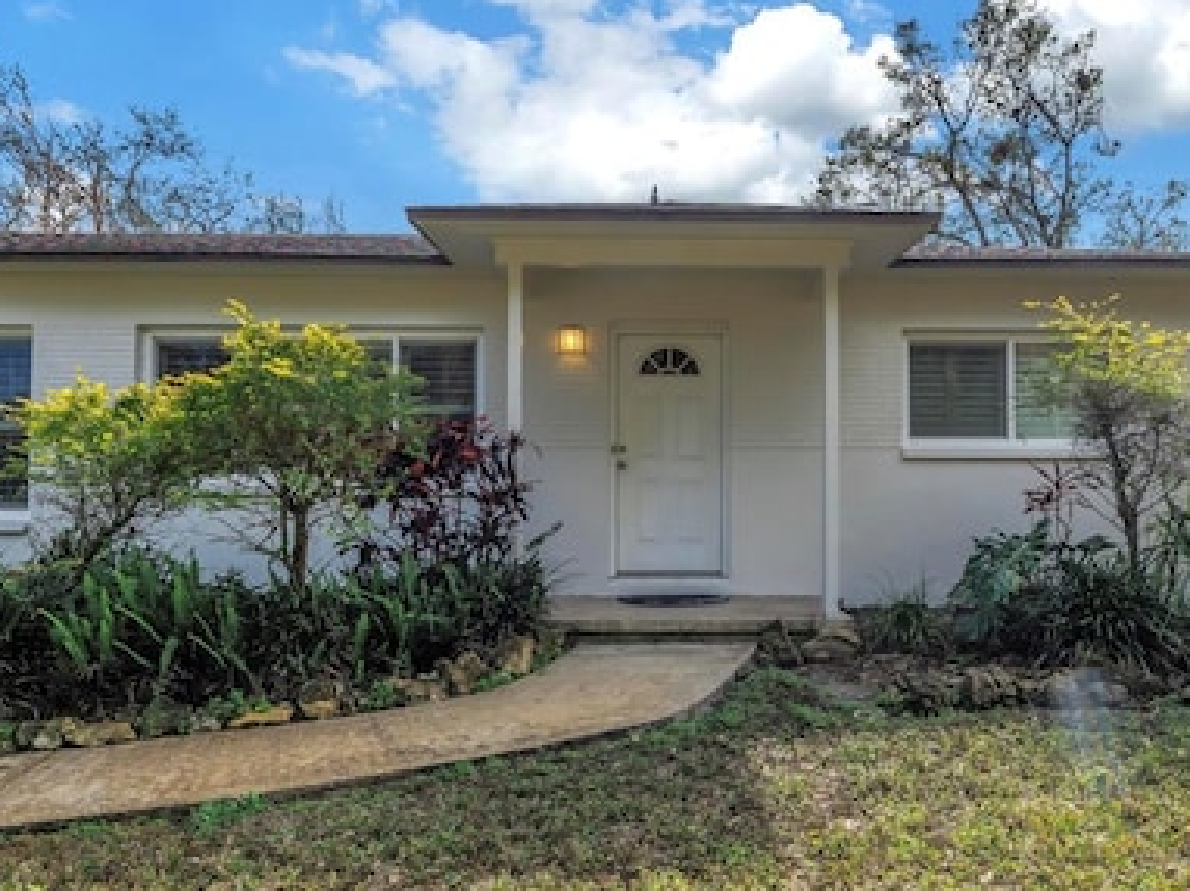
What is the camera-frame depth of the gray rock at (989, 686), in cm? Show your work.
Edge pixels: (958, 688), (1018, 688)
Physical size across the view ≈ 34.0 cm
Size in pixels = 1018 - 958 = 60 px
Focal length ≈ 870 px
Depth = focal length · physical size / size in pixels = 870 · 34.0 / 60 = 493.0 cm
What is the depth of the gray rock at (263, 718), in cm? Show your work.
Edge pixels: (229, 720), (293, 714)
Physical size across the view ≈ 33.8 cm
Size in pixels = √((293 - 229)² + (720 - 714)²) = 64 px
Depth = focal length · physical size / size in pixels = 870 · 33.8 / 64 = 459.5 cm
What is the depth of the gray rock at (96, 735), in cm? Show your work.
Edge pixels: (65, 738), (135, 729)
Physical size across the view ≈ 35.2 cm
Size in pixels = √((135 - 65)² + (738 - 729)²) = 71 px
Depth = focal length · physical size / size in pixels = 870 · 35.2 / 71 = 431.3 cm
